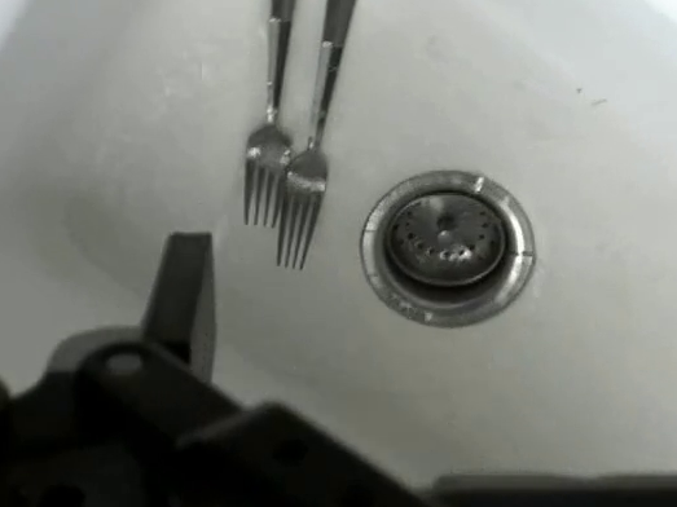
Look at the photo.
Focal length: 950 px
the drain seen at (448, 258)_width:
0.112 meters
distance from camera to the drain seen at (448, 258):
0.636 meters
